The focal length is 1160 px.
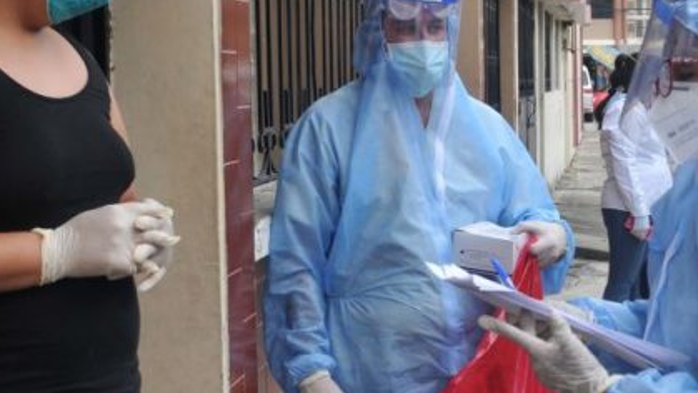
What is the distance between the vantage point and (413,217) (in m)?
3.03

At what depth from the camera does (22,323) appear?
2.03 metres

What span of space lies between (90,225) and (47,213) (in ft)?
0.26

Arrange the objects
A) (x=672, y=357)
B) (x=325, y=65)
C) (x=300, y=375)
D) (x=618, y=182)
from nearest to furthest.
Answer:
(x=672, y=357), (x=300, y=375), (x=325, y=65), (x=618, y=182)

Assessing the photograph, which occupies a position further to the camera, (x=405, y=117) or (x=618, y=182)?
(x=618, y=182)

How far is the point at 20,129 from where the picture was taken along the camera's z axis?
200 cm

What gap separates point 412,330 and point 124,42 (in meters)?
1.05

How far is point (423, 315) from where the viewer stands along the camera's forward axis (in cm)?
300

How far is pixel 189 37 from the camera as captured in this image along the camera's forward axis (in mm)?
2999

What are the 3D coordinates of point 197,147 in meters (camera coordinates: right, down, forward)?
(-0.39, -0.13, 3.01)

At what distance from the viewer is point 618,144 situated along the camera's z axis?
629cm

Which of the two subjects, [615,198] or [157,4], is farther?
[615,198]

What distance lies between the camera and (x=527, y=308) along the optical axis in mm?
2104

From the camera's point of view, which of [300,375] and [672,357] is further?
[300,375]

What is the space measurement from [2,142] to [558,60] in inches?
824

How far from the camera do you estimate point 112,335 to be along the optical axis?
7.15ft

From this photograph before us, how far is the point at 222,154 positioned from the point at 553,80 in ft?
58.1

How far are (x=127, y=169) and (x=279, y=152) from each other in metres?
1.97

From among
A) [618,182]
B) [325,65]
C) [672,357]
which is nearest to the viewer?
[672,357]

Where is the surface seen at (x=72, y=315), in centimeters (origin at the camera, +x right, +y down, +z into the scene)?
(-48, 21, 209)

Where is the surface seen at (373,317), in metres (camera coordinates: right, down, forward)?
(0.07, 0.31, 3.01)

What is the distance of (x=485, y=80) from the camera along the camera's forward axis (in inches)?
402

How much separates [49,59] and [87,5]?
0.42ft
